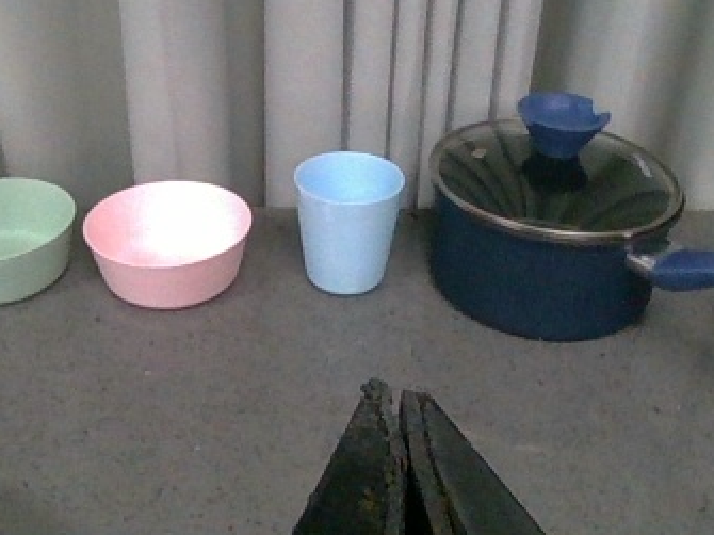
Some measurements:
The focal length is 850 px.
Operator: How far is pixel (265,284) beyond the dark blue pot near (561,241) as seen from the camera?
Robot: 3.3 inches
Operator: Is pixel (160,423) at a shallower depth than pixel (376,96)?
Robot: yes
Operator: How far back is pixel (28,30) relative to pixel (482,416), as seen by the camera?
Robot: 3.9 inches
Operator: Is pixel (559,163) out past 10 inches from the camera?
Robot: yes
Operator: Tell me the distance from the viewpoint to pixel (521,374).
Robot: 21.2 inches
